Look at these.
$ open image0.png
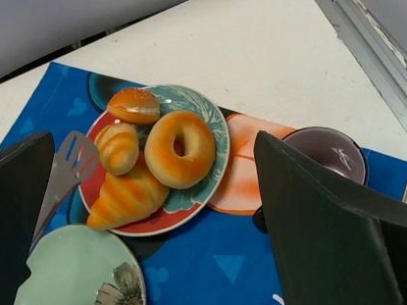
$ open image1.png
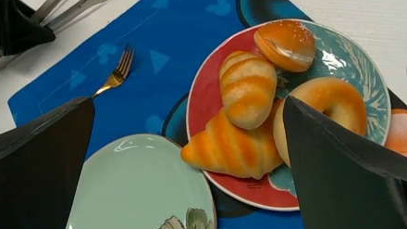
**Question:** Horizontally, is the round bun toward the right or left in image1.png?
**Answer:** Right.

